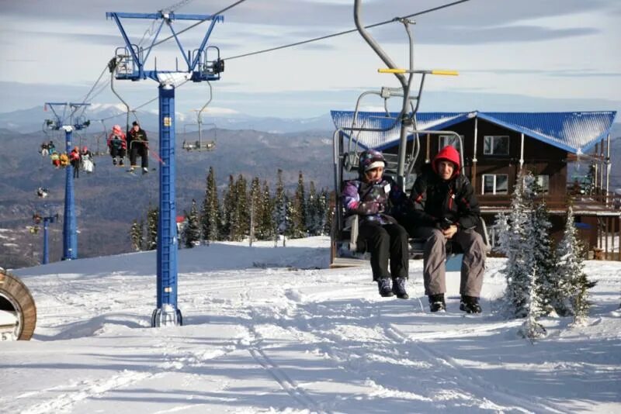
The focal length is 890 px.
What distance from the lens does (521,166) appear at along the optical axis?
37906 mm

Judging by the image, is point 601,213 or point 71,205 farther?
point 71,205

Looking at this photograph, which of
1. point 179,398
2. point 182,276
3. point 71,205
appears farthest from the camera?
point 71,205

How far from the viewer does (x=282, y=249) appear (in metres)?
54.5

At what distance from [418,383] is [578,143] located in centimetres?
2861

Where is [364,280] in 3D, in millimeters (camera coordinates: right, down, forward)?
(1894, 2575, 31297)

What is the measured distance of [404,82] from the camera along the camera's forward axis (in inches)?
425

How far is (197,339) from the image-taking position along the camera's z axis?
19141 millimetres

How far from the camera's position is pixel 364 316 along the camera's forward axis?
22.2 meters

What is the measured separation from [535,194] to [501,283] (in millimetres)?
8118

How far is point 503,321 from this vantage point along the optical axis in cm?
2070

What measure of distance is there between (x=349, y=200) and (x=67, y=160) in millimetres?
32369

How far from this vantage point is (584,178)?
5303 cm

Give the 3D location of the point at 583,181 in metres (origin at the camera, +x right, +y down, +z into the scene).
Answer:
(15.32, -1.42, 50.06)

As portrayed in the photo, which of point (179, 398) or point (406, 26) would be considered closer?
point (406, 26)

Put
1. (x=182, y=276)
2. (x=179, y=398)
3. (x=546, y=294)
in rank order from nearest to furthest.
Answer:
(x=179, y=398) → (x=546, y=294) → (x=182, y=276)

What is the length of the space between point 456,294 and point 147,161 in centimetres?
974

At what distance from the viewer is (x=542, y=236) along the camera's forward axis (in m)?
19.9

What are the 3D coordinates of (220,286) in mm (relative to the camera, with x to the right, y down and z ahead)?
(-3223, 2836, 31781)

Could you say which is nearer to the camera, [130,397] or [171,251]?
[130,397]

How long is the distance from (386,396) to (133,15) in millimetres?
11817

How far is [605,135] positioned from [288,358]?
2877cm

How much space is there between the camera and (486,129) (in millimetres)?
41531
